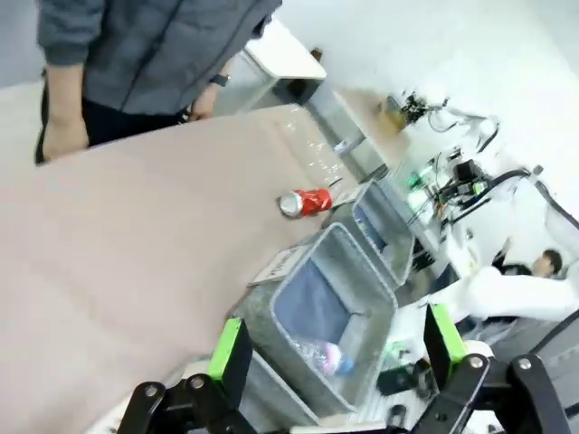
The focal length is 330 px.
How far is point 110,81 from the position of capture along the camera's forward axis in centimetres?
42.1

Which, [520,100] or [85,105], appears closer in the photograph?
[85,105]

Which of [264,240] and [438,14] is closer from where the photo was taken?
[264,240]

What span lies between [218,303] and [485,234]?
340.5 centimetres

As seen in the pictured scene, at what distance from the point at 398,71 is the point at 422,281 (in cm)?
226.2

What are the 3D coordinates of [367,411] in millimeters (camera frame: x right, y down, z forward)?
(191, 475, 771)

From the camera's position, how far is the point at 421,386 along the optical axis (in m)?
0.974

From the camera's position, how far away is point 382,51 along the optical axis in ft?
10.486

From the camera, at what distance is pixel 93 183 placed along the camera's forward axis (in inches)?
14.92

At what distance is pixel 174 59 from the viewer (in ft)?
1.441

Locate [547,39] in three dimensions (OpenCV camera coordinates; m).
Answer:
(2.417, -1.872, 2.037)

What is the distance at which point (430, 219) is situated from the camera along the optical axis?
6.643ft

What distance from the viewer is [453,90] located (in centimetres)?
294.0

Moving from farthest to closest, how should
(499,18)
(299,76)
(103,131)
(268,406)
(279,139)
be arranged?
(499,18) > (299,76) > (279,139) > (103,131) > (268,406)

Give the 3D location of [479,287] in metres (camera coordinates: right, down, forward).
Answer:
(0.476, 0.140, 0.752)

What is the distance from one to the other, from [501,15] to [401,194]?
95.86 inches

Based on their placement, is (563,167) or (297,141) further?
(563,167)

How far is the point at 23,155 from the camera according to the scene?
3.329 feet

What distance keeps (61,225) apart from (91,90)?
0.817ft

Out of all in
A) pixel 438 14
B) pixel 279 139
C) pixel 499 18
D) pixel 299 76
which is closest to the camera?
pixel 279 139

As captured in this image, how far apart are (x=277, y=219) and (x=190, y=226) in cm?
20.6

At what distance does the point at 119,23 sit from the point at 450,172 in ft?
2.645

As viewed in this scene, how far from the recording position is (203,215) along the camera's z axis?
1.641 feet
